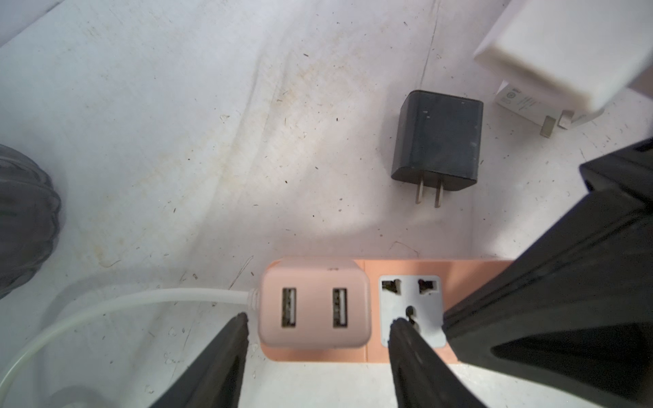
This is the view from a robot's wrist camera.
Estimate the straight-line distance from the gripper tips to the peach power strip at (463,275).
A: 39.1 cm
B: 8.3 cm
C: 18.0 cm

B

